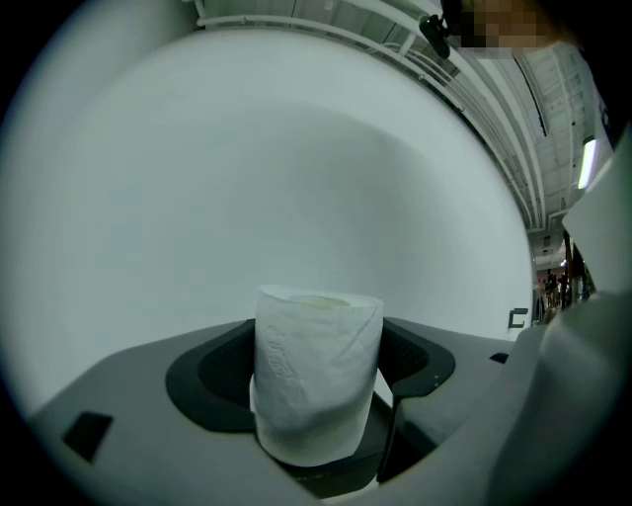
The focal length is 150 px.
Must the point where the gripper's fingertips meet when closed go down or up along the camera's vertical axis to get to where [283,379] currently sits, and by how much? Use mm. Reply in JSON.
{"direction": "down", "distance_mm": 21}

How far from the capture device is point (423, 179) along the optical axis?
0.821 ft

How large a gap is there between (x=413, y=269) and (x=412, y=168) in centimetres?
20.3

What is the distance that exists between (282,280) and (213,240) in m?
0.079

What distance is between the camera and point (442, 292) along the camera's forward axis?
217mm

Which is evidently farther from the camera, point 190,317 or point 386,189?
point 386,189

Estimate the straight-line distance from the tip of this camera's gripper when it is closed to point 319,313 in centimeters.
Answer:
4.1

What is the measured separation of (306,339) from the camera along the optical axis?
0.073m

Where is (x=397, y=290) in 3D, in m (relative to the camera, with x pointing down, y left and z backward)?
(0.052, -0.108, -0.184)

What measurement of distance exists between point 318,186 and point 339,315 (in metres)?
0.150

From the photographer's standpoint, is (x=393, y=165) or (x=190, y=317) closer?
(x=190, y=317)

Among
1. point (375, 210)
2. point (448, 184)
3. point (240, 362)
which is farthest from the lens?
point (448, 184)

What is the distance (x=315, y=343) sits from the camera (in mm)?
73

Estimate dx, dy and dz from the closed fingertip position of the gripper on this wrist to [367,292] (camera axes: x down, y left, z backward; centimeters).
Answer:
(-0.5, -5.3, -6.0)

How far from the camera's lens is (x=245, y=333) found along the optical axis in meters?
0.078

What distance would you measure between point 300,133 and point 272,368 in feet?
0.852

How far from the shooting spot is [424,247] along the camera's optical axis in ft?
0.703

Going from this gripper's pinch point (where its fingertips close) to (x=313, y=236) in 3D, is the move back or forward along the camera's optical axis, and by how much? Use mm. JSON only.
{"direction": "forward", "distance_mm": 50}

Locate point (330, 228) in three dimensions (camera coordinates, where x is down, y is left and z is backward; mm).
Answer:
(-26, -15, -168)

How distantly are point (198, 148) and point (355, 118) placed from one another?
0.268 meters

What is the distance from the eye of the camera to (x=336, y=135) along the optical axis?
0.649 feet

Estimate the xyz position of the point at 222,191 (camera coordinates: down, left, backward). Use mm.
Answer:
(-65, 101, -138)

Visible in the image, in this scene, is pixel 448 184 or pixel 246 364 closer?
pixel 246 364

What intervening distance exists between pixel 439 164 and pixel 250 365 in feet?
1.745

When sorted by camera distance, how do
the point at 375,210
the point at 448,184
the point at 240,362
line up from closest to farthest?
the point at 240,362
the point at 375,210
the point at 448,184

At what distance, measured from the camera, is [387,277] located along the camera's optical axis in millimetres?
182

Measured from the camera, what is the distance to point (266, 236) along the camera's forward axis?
145mm
